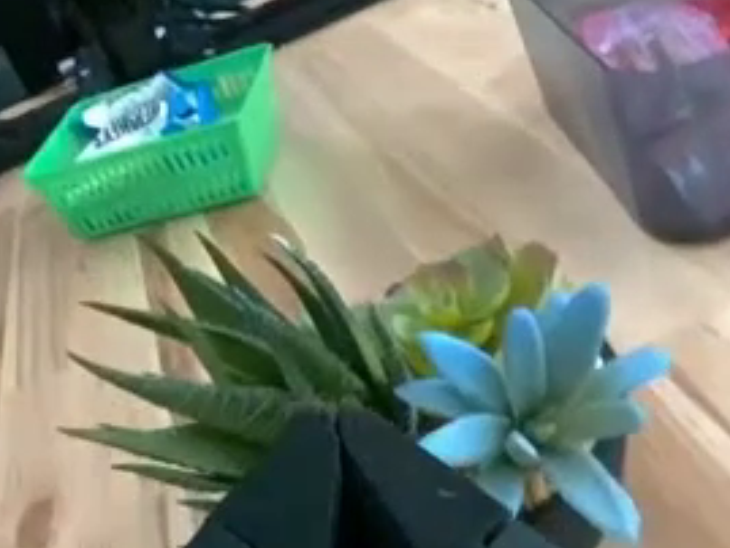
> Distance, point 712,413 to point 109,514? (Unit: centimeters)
22.1 centimeters
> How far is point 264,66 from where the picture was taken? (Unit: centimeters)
54.9 centimeters
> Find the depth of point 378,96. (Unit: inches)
23.1 inches
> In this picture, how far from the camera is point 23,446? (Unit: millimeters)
392 millimeters
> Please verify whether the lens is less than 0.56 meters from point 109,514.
yes
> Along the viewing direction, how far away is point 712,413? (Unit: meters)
0.296 meters
